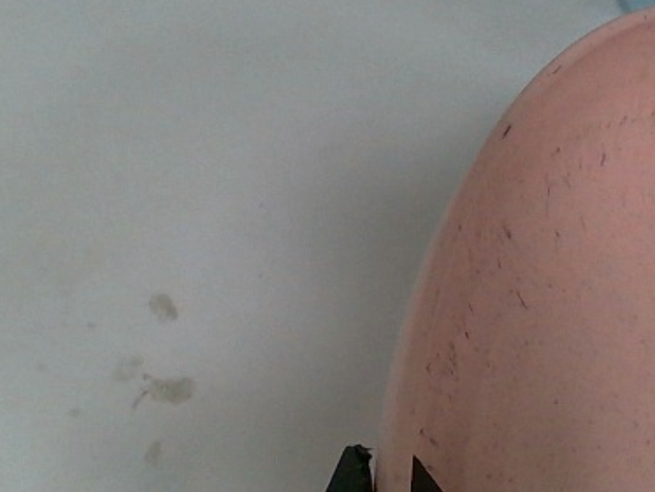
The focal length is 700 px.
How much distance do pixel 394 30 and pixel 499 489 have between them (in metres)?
0.240

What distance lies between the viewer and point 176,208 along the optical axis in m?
0.271

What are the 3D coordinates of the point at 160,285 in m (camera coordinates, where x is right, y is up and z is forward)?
(-0.061, -0.015, 0.253)

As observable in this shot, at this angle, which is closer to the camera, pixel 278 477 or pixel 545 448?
pixel 545 448

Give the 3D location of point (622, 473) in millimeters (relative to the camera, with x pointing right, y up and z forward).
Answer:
(57, -44, 133)

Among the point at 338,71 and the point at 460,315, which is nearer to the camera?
the point at 460,315

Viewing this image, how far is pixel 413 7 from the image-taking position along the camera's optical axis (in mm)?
326

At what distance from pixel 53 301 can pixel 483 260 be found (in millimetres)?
175

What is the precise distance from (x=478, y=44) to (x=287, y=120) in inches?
3.63

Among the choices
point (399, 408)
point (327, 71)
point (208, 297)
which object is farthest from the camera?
point (327, 71)

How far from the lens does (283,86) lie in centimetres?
30.2

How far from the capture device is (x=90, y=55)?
30.9 centimetres

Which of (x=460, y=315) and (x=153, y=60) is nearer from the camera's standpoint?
(x=460, y=315)

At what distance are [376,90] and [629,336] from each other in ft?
0.602

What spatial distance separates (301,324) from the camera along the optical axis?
24.7 centimetres

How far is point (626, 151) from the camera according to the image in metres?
0.155

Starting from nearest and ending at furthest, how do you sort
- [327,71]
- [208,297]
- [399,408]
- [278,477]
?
[399,408], [278,477], [208,297], [327,71]

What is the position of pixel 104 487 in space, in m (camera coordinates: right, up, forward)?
(-0.071, -0.077, 0.216)

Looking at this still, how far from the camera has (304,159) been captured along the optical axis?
284 millimetres

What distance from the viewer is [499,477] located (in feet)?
0.401

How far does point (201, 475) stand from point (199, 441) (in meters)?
0.011

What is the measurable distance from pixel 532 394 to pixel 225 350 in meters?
0.134

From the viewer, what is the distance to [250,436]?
22.6cm
